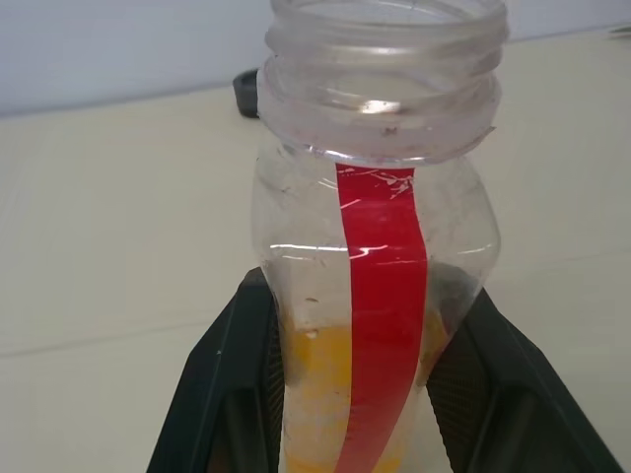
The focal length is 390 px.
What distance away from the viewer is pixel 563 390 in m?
0.064

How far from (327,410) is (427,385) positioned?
0.021 m

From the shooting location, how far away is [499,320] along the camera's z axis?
6.7 cm

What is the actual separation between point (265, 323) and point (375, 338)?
0.019m

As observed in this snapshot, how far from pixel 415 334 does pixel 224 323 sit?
1.27 inches

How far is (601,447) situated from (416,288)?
36 mm

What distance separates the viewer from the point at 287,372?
74mm

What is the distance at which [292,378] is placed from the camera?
74 mm

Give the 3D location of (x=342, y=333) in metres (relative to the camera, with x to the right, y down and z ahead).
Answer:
(0.004, 0.016, 0.063)

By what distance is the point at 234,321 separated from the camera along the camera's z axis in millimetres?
68

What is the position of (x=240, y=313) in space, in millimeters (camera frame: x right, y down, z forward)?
(-14, 14, 69)

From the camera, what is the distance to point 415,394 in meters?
0.072

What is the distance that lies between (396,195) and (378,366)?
0.098ft

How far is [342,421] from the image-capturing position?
0.243 ft

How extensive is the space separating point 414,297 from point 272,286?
0.026 m

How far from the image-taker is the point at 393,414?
73 mm

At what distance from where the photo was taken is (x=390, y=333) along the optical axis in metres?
0.062

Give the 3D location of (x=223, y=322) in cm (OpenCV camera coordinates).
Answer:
(-1.6, 1.5, 6.8)
